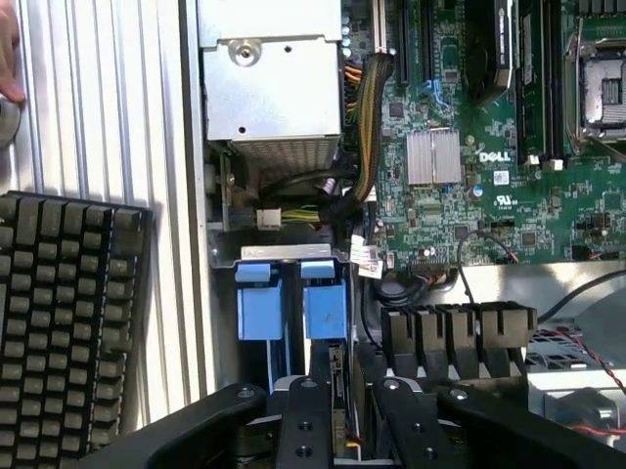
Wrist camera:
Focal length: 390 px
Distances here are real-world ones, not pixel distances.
Question: How far are pixel <123, 240> and pixel <109, 211> from each other? No need to be exact.
Answer: Best guess: 27 mm.

Question: Camera-to-pixel <141, 393> range? No need to be exact.
Answer: Depth: 360 mm.

Question: depth check: pixel <239, 126> beyond pixel <558, 288>?
Answer: No.

Question: Pixel <371, 222> or pixel <109, 211>: which one is farther away from the camera?
Answer: The more distant is pixel <109, 211>.

